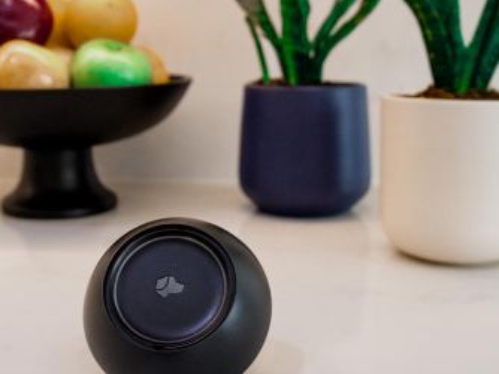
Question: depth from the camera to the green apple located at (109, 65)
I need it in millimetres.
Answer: 975

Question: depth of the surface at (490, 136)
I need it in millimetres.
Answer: 816

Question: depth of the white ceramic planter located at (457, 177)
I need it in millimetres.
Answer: 822

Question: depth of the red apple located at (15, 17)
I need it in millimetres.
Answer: 996

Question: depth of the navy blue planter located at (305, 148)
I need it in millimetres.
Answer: 991

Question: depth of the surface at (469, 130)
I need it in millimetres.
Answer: 816

